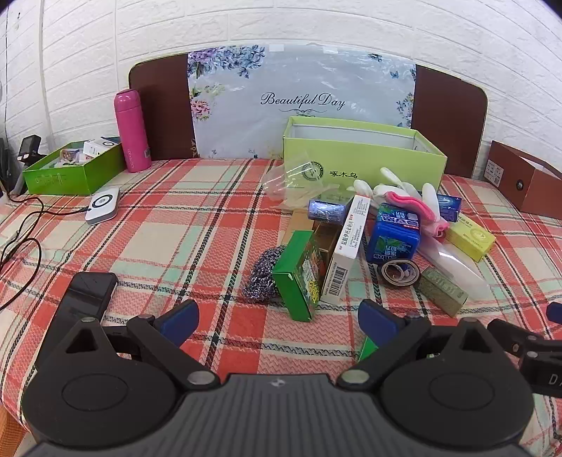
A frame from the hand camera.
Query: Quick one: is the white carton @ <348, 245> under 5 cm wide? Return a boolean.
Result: True
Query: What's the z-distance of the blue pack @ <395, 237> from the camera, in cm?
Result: 26.1 cm.
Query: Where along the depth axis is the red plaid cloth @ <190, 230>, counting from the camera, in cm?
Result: 34.5 cm.
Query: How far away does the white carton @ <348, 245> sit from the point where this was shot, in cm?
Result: 22.3 cm.
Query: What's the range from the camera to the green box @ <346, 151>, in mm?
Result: 381 mm.
